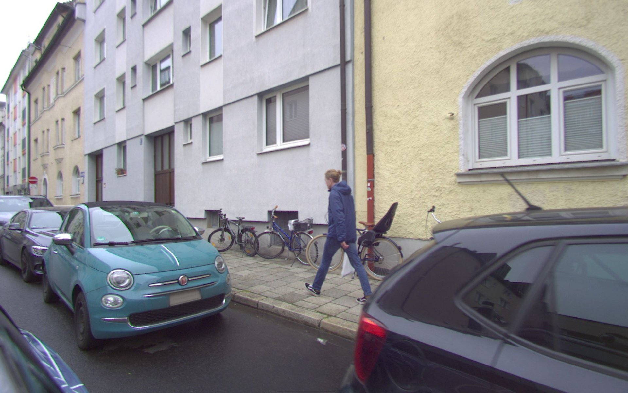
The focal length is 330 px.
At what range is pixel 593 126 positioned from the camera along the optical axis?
13.5ft

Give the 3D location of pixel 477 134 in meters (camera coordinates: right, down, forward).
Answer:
(2.56, -0.90, 4.96)

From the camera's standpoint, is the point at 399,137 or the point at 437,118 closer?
the point at 437,118

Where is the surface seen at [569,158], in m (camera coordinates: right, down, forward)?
(3.36, -0.46, 4.22)

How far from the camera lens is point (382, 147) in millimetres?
5755

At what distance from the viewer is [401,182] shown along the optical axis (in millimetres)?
5493

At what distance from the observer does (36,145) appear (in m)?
27.6

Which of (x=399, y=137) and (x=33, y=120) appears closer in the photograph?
(x=399, y=137)

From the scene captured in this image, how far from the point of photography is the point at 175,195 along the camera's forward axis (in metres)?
11.6

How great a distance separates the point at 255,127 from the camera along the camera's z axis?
7990 mm

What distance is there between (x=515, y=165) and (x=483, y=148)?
504mm

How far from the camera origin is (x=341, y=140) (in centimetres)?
625

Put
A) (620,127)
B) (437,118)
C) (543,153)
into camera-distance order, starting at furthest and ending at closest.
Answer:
1. (437,118)
2. (543,153)
3. (620,127)

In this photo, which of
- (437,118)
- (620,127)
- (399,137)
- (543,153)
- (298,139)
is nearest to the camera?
(620,127)

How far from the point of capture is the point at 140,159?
1259 cm

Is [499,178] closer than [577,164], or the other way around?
[577,164]

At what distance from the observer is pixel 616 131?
3950 mm

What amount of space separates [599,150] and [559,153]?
1.31ft

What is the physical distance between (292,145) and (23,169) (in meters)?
36.4

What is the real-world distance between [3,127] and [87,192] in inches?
1409

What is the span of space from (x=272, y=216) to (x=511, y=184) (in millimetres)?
4493

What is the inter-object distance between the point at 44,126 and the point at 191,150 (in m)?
21.6

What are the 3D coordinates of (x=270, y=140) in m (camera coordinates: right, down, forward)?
(-0.94, -1.32, 7.98)
